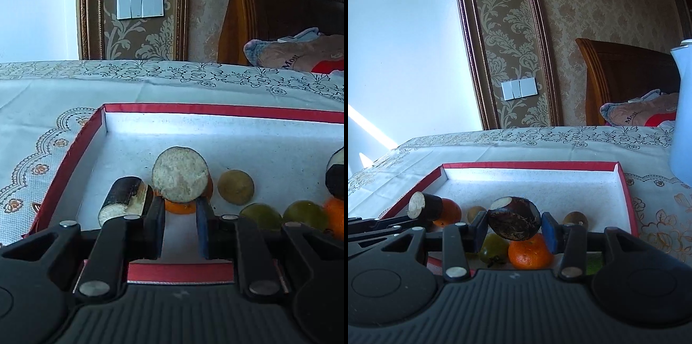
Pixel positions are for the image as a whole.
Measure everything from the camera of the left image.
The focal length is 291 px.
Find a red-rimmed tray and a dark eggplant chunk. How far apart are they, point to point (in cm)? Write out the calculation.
Red-rimmed tray: pixel (222, 109), depth ≈ 31.6 cm
Dark eggplant chunk: pixel (181, 174), depth ≈ 15.6 cm
Offset in the image plane ≈ 6.7 cm
Depth offset = 31.6 − 15.6 = 16.0 cm
Distance = √(offset in the image plane² + depth offset²) = √(6.7² + 16.0²) = 17.3 cm
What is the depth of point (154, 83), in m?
0.470
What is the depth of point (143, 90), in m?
0.434
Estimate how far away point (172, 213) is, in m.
0.210
